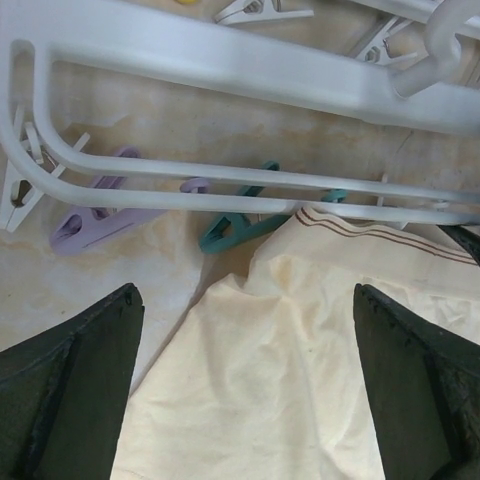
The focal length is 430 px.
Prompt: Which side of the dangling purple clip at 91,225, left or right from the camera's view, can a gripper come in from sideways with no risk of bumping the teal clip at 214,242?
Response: Left.

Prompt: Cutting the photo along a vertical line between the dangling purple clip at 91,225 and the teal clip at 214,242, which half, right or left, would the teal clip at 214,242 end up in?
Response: Right.

